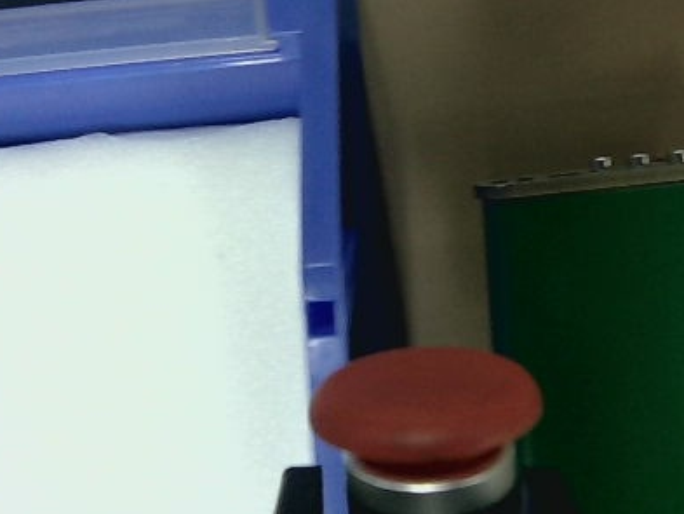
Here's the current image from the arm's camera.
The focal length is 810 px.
Q1. what depth is the white foam liner at (107, 380) at
Answer in a sentence. If something is missing from the image, reply "null".
A1. From the viewpoint of this photo, the white foam liner at (107, 380) is 35.3 centimeters away.

Q2. Where along the depth axis is the spot at pixel (521, 173), counting from the camera? Answer in a sentence.
A2. The depth of the spot at pixel (521, 173) is 35.9 centimeters.

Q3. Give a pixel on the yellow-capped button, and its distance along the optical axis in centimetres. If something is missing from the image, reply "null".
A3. null

